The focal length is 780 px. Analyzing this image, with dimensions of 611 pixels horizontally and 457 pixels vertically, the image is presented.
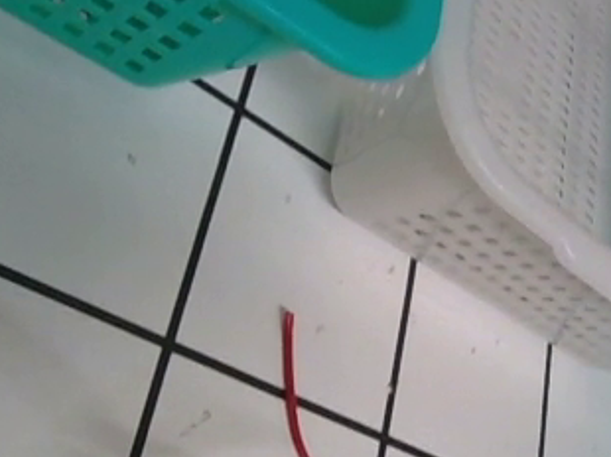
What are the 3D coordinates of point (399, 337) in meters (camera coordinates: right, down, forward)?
(0.040, 0.046, 0.325)

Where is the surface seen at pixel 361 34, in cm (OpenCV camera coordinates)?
(1.4, -4.8, 20.1)

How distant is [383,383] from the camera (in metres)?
0.312

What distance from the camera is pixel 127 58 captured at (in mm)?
258

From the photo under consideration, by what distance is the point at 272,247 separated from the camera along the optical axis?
0.980 ft

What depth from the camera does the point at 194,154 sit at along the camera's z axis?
0.290 meters

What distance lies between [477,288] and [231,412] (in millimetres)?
129

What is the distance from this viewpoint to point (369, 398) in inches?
12.01

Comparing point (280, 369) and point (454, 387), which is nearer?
point (280, 369)

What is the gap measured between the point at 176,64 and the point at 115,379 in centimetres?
10.0

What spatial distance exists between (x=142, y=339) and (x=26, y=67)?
0.094m

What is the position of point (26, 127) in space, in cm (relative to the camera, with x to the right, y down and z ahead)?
(-8.7, -3.1, 25.4)

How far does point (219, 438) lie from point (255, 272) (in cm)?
6.3

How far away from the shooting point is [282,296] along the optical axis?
0.295 m

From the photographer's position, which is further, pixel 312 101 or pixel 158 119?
pixel 312 101

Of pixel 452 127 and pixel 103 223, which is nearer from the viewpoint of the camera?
pixel 452 127

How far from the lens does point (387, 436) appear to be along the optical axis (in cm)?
30.5

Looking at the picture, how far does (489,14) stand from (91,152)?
0.255 m

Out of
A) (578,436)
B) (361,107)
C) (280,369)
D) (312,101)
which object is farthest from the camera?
(578,436)

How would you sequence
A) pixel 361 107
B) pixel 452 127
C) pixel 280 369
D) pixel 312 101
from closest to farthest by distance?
pixel 452 127, pixel 280 369, pixel 361 107, pixel 312 101

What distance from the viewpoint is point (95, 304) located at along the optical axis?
0.249m

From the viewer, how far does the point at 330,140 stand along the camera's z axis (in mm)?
333

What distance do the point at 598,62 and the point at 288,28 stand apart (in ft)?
1.195
